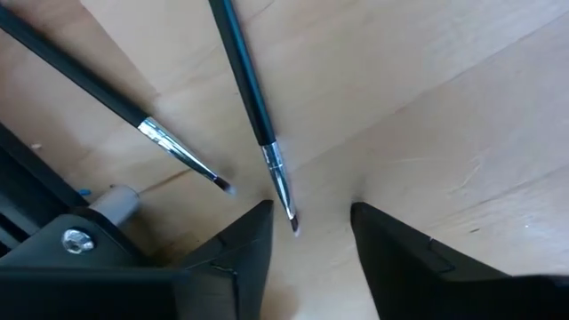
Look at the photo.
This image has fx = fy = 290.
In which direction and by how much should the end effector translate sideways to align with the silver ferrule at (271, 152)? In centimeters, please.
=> 1.5 cm to the left
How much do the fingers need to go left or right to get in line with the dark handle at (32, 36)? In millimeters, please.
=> 87 mm to the left
